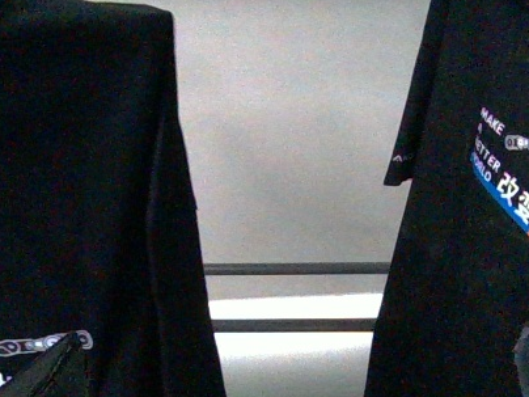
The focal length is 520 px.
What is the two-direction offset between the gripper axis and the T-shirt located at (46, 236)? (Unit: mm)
119 mm left / 80 mm down.

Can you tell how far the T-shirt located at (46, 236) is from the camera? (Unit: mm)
288 mm.

